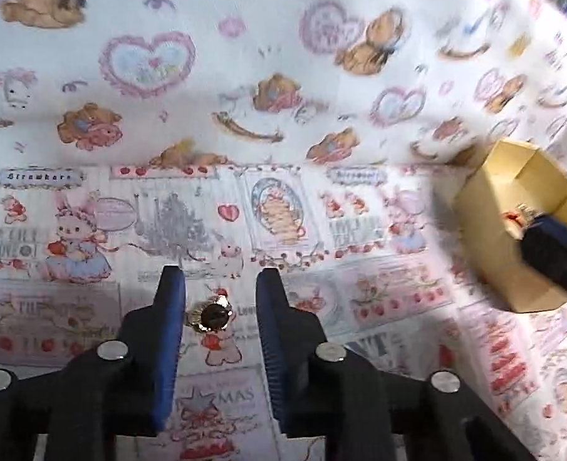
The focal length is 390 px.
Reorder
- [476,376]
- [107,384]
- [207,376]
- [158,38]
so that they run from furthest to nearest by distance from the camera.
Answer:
[476,376], [207,376], [158,38], [107,384]

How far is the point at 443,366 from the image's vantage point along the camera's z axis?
18.1cm

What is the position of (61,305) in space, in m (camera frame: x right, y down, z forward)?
(-0.084, 0.032, 0.130)

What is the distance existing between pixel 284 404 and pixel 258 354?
79 millimetres

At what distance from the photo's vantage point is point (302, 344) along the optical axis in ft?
0.295

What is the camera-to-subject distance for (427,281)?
0.681 ft

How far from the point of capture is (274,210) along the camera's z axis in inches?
7.64

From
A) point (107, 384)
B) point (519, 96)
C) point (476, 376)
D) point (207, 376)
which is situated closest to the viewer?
point (107, 384)

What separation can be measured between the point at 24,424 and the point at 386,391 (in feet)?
0.251

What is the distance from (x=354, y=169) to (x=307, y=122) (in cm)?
5.4

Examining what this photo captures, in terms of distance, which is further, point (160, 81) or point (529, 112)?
point (529, 112)

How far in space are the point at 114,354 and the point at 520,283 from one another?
0.229 meters

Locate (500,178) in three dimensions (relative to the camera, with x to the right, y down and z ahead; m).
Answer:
(0.182, -0.036, 0.283)

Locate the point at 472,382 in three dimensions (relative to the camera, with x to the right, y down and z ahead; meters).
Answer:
(0.105, 0.085, 0.182)

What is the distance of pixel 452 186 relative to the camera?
0.868 ft

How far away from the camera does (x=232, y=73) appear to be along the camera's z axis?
0.147 metres

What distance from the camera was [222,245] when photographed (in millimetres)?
173

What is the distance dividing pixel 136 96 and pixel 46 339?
10.3 cm

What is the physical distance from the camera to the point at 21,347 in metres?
0.115

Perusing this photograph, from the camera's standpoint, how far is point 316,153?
21.4 cm

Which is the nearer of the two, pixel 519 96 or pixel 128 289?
pixel 128 289

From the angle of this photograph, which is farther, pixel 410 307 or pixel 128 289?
pixel 410 307

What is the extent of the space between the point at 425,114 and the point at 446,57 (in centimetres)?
4.3
